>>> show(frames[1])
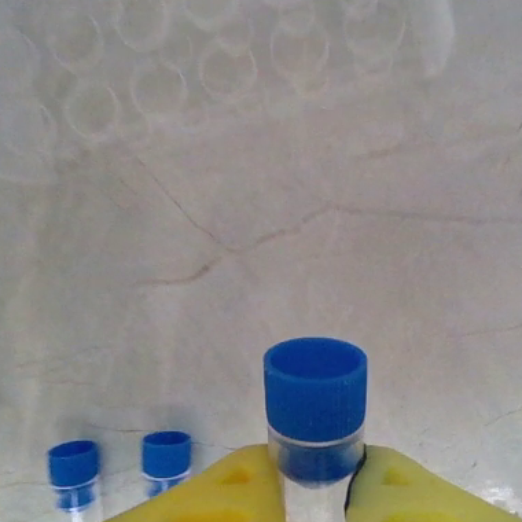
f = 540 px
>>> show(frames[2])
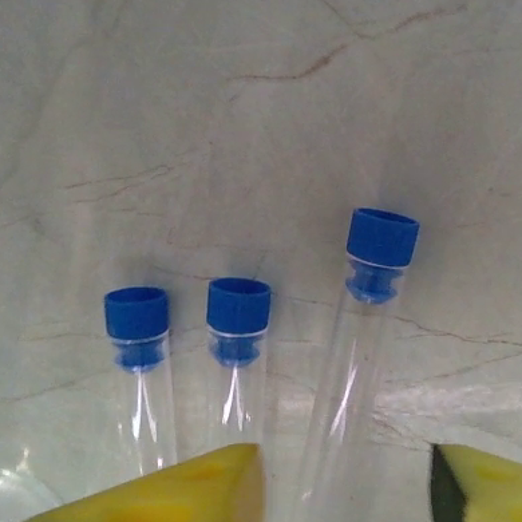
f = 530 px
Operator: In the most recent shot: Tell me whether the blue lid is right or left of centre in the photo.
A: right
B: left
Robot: A
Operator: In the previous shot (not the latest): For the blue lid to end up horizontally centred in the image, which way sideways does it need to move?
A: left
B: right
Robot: B
